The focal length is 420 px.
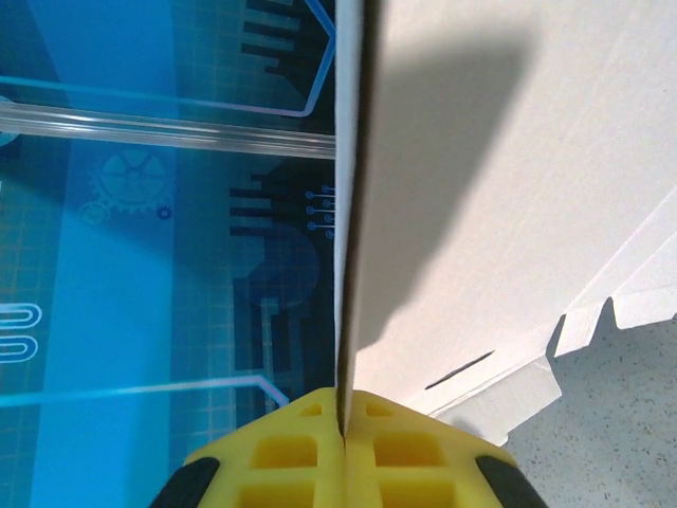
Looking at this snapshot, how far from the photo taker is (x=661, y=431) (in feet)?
1.083

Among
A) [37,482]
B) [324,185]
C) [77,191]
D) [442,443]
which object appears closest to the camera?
[442,443]

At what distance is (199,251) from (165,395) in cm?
26.8

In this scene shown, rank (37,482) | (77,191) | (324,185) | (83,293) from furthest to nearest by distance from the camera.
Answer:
(324,185), (77,191), (83,293), (37,482)

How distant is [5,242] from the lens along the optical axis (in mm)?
701

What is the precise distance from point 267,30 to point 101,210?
444 mm

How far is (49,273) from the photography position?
70.8 cm

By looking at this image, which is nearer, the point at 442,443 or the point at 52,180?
the point at 442,443

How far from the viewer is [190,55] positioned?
693 mm

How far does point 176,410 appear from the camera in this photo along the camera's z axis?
0.704 metres

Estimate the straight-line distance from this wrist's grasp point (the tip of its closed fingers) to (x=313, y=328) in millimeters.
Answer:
742

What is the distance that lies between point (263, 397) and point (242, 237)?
313 millimetres

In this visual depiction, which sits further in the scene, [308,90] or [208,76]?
[308,90]

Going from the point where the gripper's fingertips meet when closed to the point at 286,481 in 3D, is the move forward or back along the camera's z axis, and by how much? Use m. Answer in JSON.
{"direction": "back", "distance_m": 0.034}

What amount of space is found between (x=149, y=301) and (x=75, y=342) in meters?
0.131

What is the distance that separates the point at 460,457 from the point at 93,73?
85.6cm

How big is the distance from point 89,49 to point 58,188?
257mm

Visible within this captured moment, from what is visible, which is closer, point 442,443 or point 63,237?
point 442,443

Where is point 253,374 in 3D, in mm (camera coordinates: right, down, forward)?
(-160, 214, 763)

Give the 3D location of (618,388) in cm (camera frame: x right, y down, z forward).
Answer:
(24.7, 11.6, 36.4)

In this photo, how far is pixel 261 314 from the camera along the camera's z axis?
80.1 cm

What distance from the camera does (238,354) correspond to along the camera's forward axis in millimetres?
765

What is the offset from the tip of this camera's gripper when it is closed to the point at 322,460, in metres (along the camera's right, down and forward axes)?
(-0.004, -0.004, -0.030)

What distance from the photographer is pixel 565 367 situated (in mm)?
418

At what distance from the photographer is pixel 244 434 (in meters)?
0.070

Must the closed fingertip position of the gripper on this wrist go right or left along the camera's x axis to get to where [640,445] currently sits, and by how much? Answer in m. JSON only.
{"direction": "right", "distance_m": 0.252}

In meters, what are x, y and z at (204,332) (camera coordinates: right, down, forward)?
(-0.249, 0.137, 0.759)
